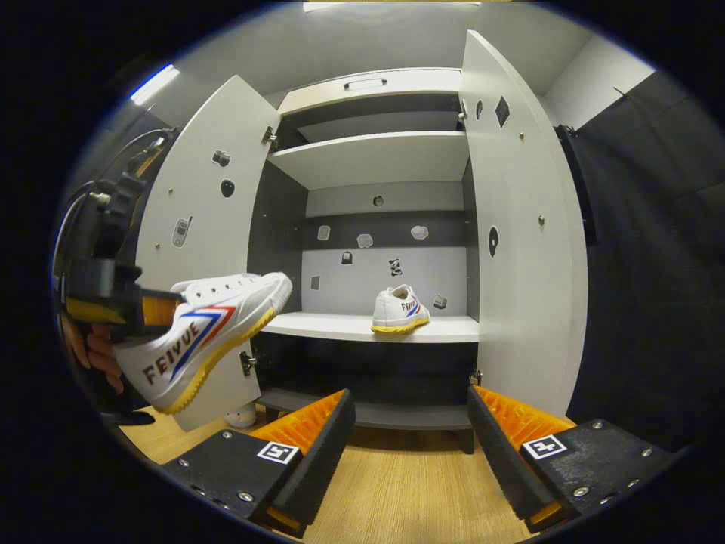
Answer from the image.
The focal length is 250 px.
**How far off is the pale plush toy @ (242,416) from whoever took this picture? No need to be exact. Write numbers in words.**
Seventeen inches

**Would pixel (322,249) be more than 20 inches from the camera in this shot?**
Yes

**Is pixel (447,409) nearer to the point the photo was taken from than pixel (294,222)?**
Yes

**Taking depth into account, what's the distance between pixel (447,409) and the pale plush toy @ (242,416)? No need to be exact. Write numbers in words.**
Nineteen inches

